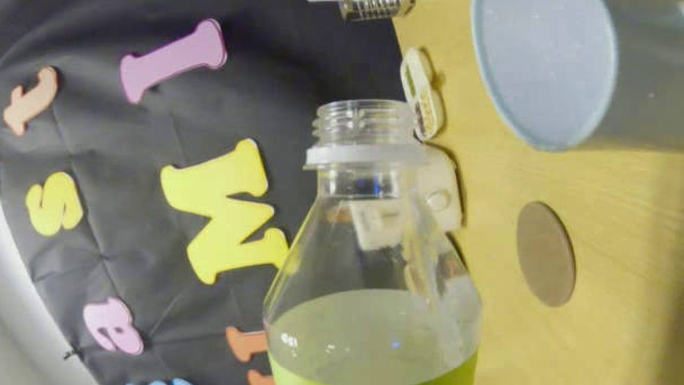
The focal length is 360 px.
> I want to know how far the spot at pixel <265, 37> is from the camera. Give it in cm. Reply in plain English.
Along the camera's viewing axis, the spot at pixel <265, 37> is 72.3cm out.
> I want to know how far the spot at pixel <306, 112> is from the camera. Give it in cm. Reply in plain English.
Along the camera's viewing axis, the spot at pixel <306, 112> is 75.9cm out.
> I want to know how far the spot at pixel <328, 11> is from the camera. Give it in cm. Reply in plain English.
Along the camera's viewing axis, the spot at pixel <328, 11> is 70.3cm out.
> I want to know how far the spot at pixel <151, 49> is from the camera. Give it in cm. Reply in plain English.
Along the camera's viewing axis, the spot at pixel <151, 49> is 72.9cm out.
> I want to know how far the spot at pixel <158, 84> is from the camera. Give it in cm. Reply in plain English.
Along the camera's viewing axis, the spot at pixel <158, 84> is 75.4cm out.
